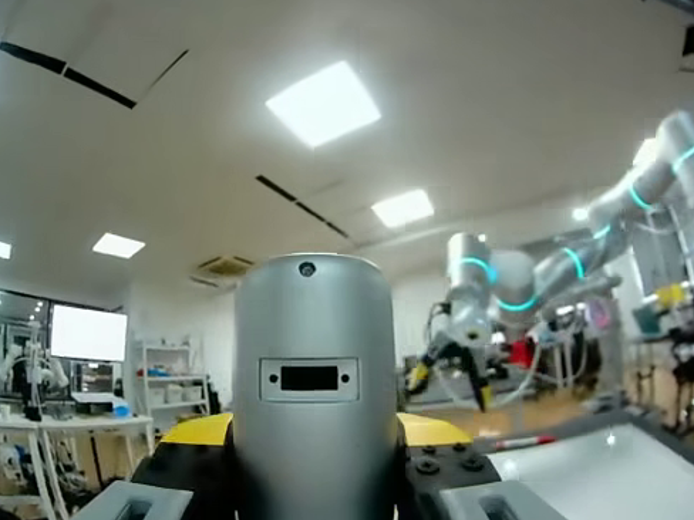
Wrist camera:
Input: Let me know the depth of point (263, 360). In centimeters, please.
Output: 7.2 cm
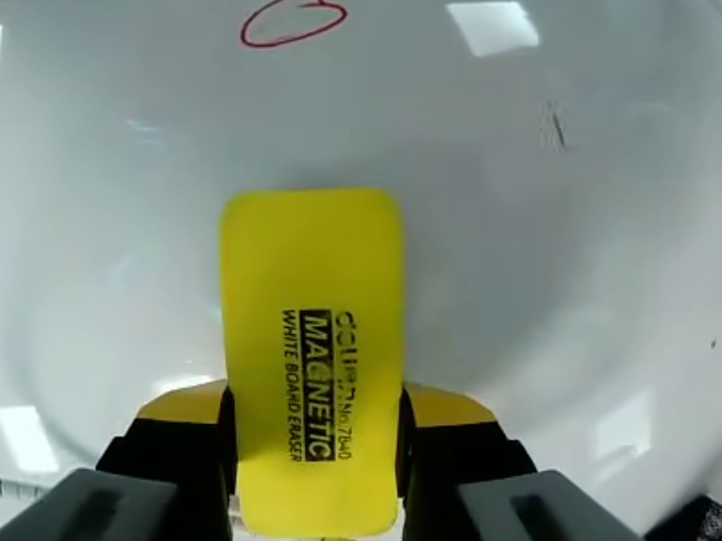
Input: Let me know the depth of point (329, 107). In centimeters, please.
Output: 12.6 cm
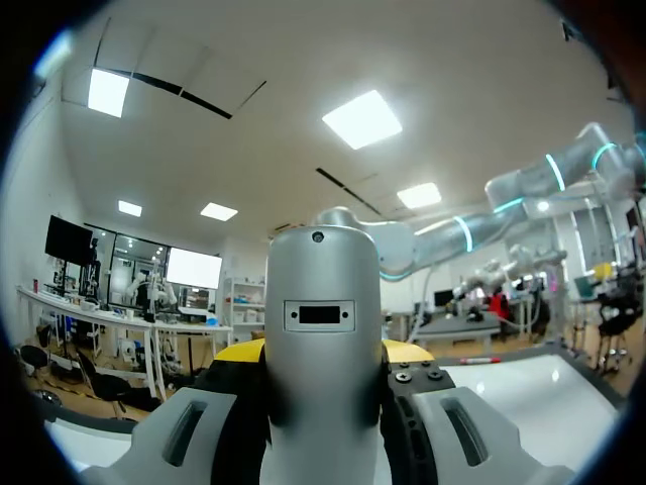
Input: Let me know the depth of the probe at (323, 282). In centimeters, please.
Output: 7.7 cm
